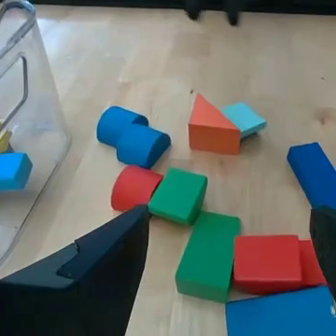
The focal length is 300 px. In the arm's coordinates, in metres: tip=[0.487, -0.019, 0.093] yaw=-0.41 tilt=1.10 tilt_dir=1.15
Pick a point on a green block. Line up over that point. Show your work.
Green block: pixel (208, 254)
Where the gripper would land: (217, 307)
Offset right in the picture ≈ -0.005 m
Offset up in the picture ≈ 0.026 m
Picture right, in the arm's axes = (cos(yaw), sin(yaw)) = (cos(-0.41), sin(-0.41)) = (0.917, -0.399)
Picture up, in the arm's axes = (-sin(yaw), cos(yaw)) = (0.399, 0.917)
Move = offset right * picture right + offset up * picture up = -0.005 * (0.917, -0.399) + 0.026 * (0.399, 0.917) = (0.006, 0.026) m
Target = tip + move = (0.487, -0.019) + (0.006, 0.026) = (0.493, 0.007) m
Length of the move = sqrt(0.006^2 + 0.026^2) = 0.027 m
Lined up before the move (within 0.02 m)? 0.027 >= 0.02, so no
